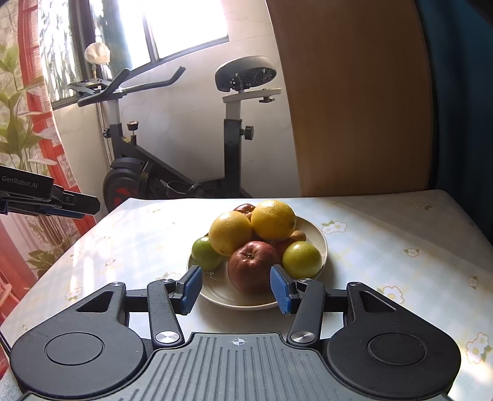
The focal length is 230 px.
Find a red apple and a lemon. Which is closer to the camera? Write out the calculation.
Red apple: at (249, 266), depth ≈ 24.9 cm
Lemon: at (273, 219), depth ≈ 27.5 cm
Compare the depths: 24.9 < 27.5
Answer: red apple
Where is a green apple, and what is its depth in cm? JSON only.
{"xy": [302, 259], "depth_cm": 24.3}
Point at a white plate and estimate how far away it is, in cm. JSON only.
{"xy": [218, 290], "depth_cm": 29.3}
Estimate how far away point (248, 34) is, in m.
0.782
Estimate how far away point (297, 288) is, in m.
0.100
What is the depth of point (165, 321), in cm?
6.6
